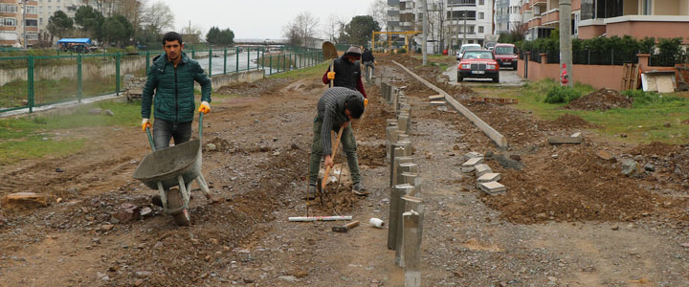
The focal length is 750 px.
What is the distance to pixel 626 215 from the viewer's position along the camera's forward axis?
8203 mm

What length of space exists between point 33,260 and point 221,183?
3.68m

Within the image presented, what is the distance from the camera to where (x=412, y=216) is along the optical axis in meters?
5.67

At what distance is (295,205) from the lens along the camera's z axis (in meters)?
8.98

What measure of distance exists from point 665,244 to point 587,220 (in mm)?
1119

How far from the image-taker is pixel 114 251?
667 centimetres

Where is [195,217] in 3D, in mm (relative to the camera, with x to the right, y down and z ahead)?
(-1530, 763, 7762)

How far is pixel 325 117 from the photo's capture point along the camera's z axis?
8.25 m

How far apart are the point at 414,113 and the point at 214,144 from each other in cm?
847

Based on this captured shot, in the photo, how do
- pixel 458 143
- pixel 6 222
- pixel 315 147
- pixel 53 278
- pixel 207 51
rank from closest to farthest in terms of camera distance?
1. pixel 53 278
2. pixel 6 222
3. pixel 315 147
4. pixel 458 143
5. pixel 207 51

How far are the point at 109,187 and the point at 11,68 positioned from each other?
10842 mm

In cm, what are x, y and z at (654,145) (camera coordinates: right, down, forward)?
(501, 4, 1222)

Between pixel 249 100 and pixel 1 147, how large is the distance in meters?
13.3

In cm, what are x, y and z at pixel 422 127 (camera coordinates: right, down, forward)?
(175, -35, 1689)

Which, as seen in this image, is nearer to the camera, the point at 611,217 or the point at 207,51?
the point at 611,217

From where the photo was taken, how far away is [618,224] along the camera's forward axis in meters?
7.98

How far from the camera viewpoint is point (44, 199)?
8.38 metres

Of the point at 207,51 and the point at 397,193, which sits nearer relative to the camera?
the point at 397,193

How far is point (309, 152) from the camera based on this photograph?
13.0m

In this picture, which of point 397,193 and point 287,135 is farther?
point 287,135

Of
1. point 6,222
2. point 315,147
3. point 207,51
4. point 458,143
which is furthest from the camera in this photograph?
point 207,51

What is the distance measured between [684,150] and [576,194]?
11.8 feet

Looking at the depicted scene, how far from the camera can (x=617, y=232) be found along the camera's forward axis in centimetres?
763
